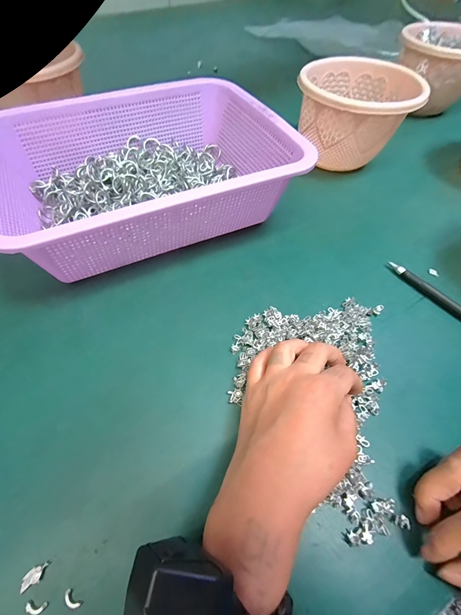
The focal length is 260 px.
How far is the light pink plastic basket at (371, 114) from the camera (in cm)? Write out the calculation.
Endpoints: (298, 86), (429, 86)
Physical size ≈ 17.6 cm
Size in the image = 429 − 298 = 131 px
Distance from the camera = focal length × physical size ÷ size in the image = 260 × 17.6 ÷ 131 = 34.9 cm
